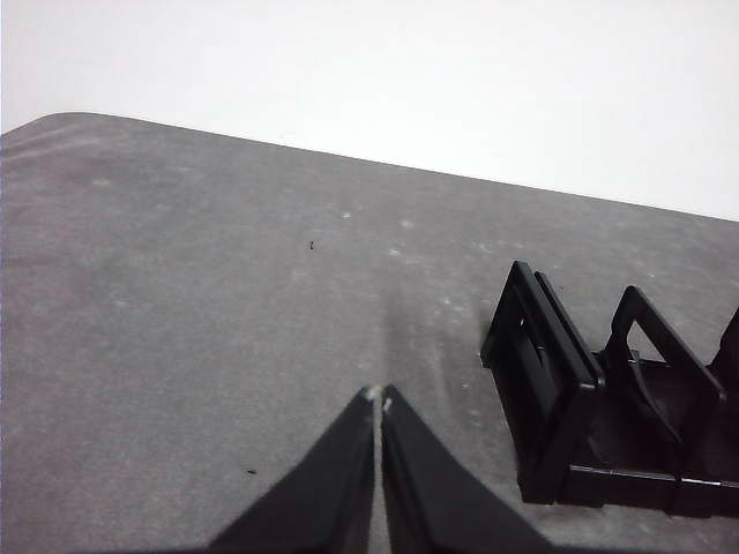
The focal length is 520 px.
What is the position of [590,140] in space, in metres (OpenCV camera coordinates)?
(0.283, -0.184, 0.702)

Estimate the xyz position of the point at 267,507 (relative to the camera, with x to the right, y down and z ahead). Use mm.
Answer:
(-16, 33, 76)

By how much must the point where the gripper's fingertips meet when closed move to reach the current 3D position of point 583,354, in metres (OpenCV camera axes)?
(0.098, 0.008, 0.131)

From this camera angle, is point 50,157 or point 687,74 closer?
point 50,157

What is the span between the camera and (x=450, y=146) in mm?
711

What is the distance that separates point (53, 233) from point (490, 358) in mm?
353

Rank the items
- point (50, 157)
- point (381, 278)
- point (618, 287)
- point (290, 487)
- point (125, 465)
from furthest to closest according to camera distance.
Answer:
1. point (50, 157)
2. point (618, 287)
3. point (381, 278)
4. point (125, 465)
5. point (290, 487)

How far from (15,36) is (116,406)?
0.616m

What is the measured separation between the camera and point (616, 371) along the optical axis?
0.360m

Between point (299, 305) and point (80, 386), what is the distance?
152mm

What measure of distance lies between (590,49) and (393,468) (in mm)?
685

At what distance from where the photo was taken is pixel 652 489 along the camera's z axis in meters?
0.277

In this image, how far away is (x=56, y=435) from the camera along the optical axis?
0.845 feet

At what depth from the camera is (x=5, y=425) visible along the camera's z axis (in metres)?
0.258

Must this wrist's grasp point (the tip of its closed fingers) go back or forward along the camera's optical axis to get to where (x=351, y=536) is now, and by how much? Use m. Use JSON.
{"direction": "back", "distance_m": 0.036}

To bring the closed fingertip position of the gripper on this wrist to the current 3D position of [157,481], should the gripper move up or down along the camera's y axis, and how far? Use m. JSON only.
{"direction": "down", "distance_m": 0.065}

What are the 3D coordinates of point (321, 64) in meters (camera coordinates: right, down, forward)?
(-0.071, -0.270, 0.663)

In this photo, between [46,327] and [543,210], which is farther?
[543,210]

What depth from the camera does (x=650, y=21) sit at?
628mm

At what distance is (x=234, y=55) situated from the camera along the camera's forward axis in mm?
662

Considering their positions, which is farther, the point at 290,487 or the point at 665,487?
the point at 665,487

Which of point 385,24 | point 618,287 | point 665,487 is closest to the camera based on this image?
point 665,487

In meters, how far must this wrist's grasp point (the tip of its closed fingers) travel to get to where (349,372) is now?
0.216

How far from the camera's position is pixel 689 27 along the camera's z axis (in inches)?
24.80

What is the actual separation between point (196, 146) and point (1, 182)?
22.8 centimetres

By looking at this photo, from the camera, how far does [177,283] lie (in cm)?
38.9

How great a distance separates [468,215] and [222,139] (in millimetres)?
346
